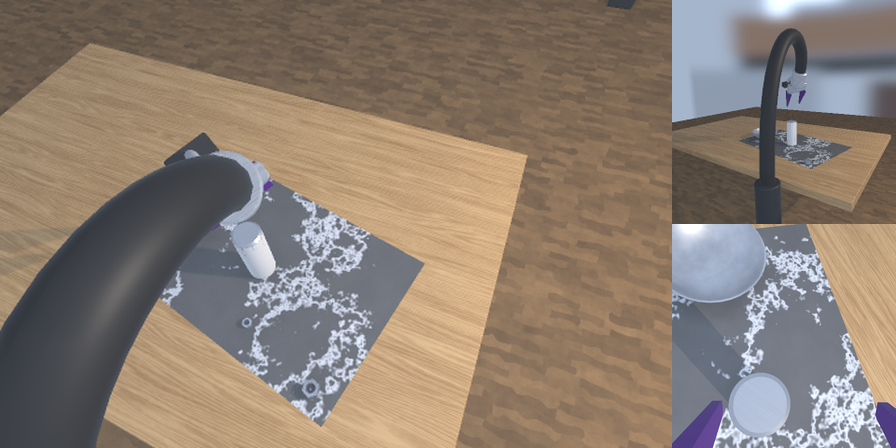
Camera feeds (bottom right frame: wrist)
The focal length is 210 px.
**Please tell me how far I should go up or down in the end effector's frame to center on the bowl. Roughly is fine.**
Jog 7cm up.

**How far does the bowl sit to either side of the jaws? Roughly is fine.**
13cm left or so.

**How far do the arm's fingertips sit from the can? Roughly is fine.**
9cm from the fingertips.

